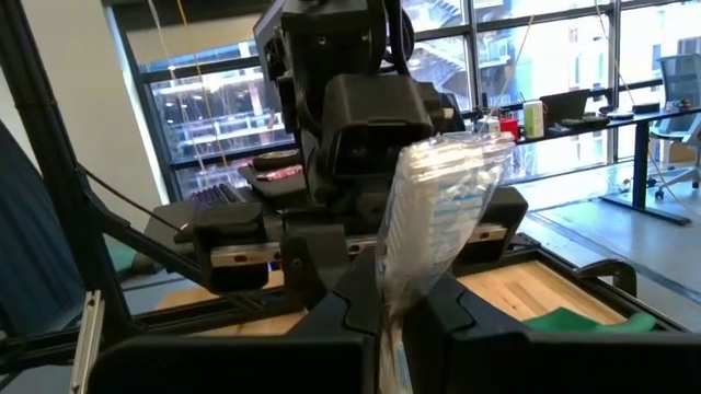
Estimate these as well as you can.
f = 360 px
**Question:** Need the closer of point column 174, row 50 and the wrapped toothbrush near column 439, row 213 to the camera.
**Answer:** the wrapped toothbrush near column 439, row 213

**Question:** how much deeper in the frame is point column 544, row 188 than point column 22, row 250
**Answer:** roughly 1.39 m

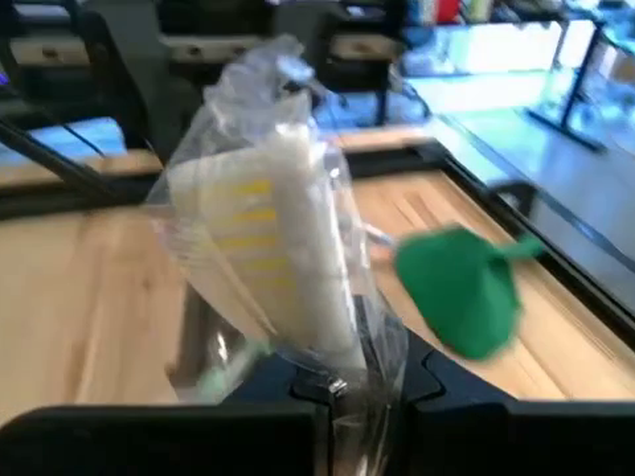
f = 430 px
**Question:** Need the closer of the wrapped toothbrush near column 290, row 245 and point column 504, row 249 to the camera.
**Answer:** the wrapped toothbrush near column 290, row 245

